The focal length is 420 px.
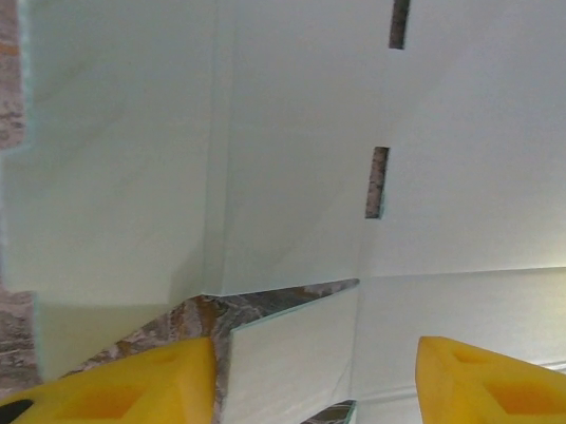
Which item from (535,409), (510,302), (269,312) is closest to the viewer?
(535,409)

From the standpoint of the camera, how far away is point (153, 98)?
94mm

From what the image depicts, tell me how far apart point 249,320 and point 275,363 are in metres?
0.016

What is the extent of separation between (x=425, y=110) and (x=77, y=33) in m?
0.087

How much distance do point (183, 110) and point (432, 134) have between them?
0.225 ft

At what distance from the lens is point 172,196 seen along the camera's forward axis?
3.94 inches

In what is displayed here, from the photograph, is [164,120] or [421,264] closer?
[164,120]

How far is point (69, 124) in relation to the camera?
91 mm

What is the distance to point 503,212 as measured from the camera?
13.0cm

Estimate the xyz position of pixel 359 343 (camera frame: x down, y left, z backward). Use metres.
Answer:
(0.040, -0.023, -0.125)

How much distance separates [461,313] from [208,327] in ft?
0.270

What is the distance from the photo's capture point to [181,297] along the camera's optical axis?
0.348 feet

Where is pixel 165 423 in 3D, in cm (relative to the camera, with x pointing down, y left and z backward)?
(3.4, 1.9, -6.7)

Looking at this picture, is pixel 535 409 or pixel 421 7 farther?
pixel 421 7

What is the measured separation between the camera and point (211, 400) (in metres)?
0.094

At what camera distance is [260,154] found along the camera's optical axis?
4.08 inches

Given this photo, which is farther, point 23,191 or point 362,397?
point 362,397

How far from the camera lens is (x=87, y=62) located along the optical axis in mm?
89

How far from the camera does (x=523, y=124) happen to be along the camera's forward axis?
125mm

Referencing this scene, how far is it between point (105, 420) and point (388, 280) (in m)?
0.084

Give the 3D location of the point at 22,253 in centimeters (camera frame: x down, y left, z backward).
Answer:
(0.9, 5.7, -9.4)

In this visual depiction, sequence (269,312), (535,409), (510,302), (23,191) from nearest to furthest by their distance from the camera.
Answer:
(535,409) < (23,191) < (269,312) < (510,302)

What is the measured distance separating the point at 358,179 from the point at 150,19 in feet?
0.208
